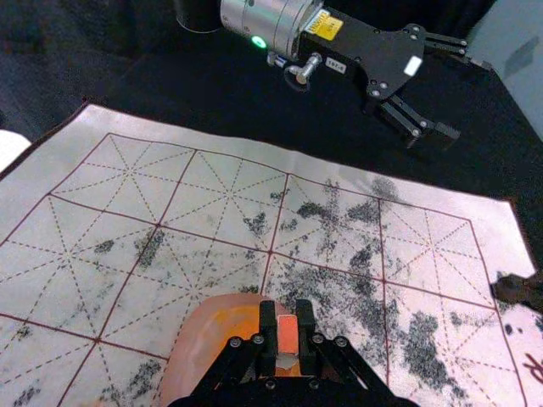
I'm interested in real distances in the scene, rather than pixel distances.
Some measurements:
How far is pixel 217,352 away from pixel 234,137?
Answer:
0.235 m
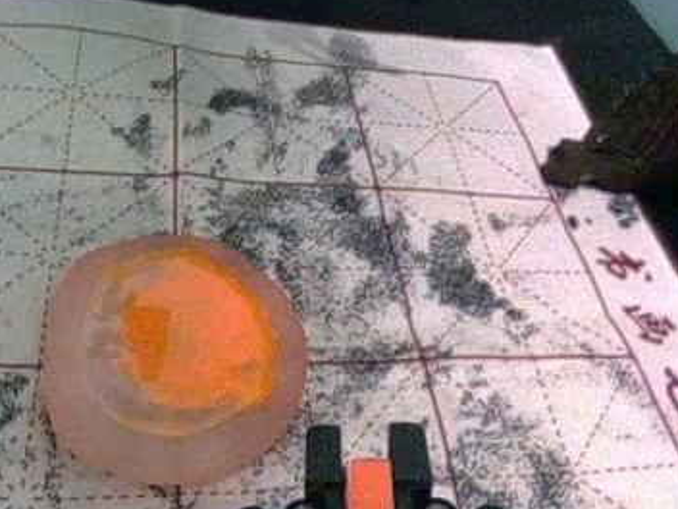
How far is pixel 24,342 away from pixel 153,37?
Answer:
0.202 m
